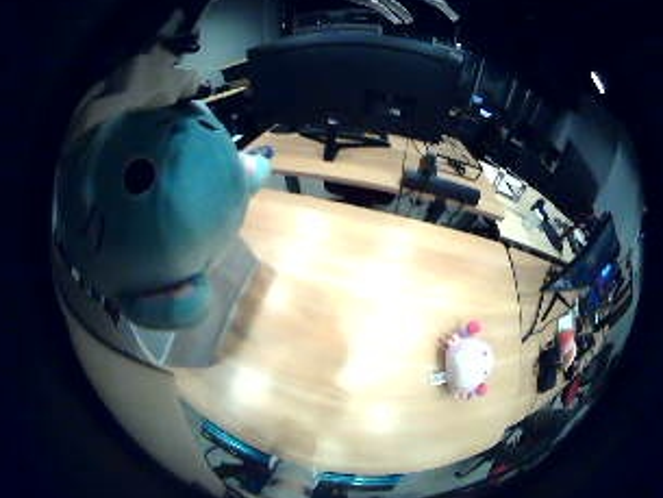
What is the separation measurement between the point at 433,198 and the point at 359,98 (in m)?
0.43

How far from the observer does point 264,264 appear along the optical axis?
43.8cm

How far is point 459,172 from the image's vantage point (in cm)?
52.0

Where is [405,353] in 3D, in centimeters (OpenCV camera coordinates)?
(15.7, 23.8, 31.2)

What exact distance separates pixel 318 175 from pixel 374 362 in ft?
1.87

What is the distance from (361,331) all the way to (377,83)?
2.330ft

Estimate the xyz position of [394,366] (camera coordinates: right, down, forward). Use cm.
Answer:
(12.9, 26.1, 30.0)

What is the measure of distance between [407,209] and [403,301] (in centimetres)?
125.6

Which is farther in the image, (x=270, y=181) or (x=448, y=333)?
(x=270, y=181)

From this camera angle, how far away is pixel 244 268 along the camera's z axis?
1.255ft

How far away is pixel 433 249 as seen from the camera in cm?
44.0

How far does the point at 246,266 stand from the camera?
1.274ft

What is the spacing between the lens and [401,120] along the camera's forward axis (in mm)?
428

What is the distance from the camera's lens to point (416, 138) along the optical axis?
46.2 centimetres

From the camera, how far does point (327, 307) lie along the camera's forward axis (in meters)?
0.38

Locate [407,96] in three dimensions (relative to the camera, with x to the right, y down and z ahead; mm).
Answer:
(241, -485, 348)

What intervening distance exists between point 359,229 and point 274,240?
0.26 metres

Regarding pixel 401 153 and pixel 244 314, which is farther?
pixel 401 153

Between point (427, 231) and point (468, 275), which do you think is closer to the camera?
point (468, 275)

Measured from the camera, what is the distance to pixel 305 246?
463mm

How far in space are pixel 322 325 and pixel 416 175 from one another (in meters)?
0.50

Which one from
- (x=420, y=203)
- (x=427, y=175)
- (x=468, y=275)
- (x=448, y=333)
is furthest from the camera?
(x=420, y=203)

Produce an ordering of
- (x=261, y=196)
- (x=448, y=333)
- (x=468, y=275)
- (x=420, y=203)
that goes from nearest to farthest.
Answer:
(x=448, y=333) < (x=468, y=275) < (x=261, y=196) < (x=420, y=203)
